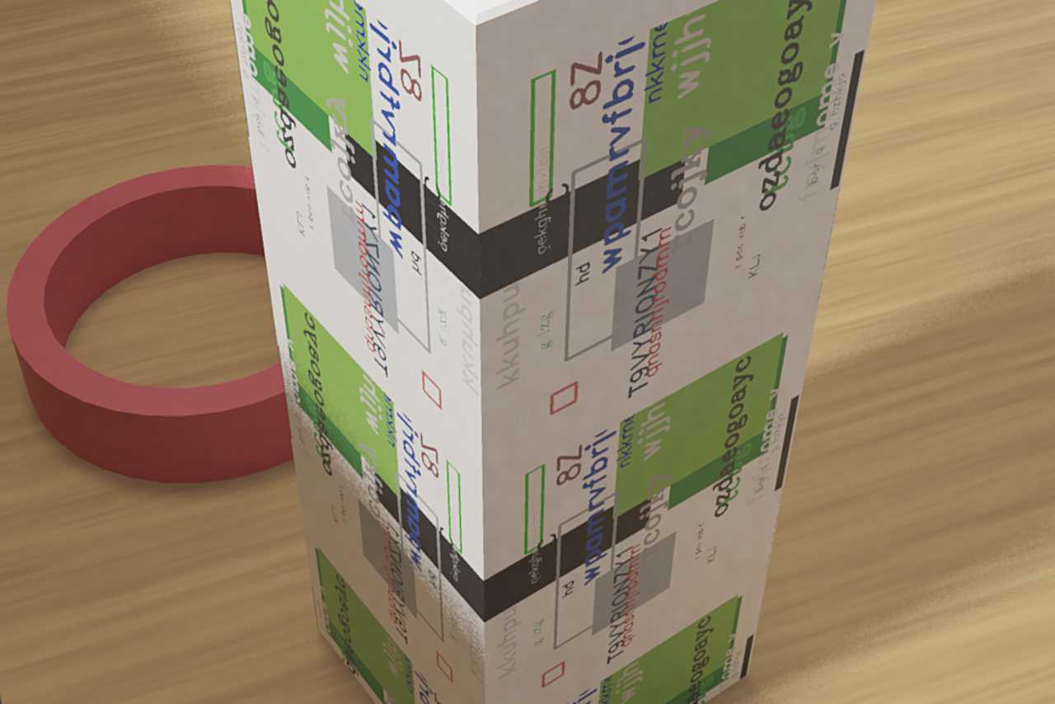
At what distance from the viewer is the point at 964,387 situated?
412mm

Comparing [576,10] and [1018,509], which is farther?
[1018,509]

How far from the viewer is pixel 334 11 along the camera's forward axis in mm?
213

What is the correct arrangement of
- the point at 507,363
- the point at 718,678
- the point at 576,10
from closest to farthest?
the point at 576,10 < the point at 507,363 < the point at 718,678

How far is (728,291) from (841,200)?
0.227m

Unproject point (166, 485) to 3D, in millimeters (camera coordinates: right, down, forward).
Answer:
(-87, 32, 386)

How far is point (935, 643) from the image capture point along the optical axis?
35.6 centimetres

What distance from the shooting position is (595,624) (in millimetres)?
290

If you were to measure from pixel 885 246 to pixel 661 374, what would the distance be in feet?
0.712

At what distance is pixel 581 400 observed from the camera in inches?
9.56

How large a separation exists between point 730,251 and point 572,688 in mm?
99

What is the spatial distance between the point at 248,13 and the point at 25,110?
0.921ft

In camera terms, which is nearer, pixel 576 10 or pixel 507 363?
pixel 576 10

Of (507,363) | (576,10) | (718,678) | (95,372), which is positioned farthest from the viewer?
(95,372)

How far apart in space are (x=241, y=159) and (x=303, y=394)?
0.657ft

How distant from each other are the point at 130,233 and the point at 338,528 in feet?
0.507

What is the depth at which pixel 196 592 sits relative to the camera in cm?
36.3

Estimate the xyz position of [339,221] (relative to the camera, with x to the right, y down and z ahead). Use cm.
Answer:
(-2.9, -2.0, 24.3)

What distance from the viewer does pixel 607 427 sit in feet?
0.827

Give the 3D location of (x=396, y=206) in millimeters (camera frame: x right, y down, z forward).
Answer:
(-18, -20, 223)

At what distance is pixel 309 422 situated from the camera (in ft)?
0.975

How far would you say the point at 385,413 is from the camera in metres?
0.262
